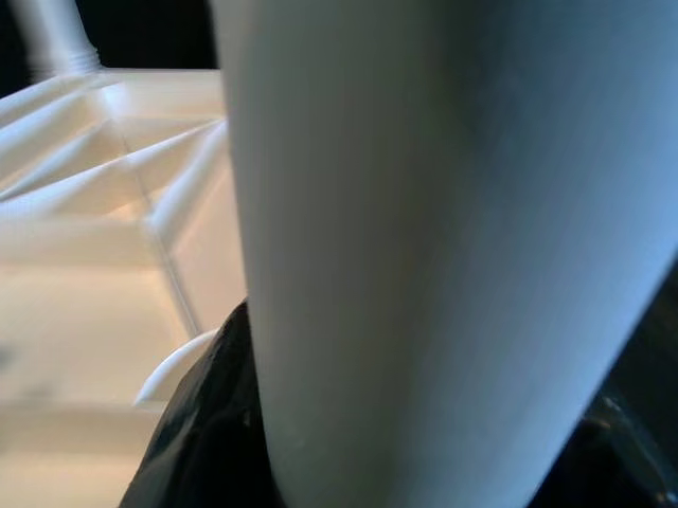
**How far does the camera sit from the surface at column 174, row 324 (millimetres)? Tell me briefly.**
Estimated at 217 millimeters.

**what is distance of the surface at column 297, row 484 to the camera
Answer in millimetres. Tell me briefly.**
61 millimeters, roughly.

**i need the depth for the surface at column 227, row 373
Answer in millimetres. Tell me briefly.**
About 62 millimeters from the camera.

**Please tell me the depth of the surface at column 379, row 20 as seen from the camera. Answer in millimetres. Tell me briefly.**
It's about 43 millimeters away.

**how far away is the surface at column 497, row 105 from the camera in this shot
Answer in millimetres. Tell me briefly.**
Estimated at 46 millimeters.

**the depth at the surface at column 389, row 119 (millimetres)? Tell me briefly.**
Estimated at 47 millimeters.

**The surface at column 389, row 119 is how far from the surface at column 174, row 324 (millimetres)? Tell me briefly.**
Straight line: 199 millimeters.

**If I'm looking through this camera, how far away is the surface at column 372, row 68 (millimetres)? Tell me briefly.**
Depth: 45 millimeters.

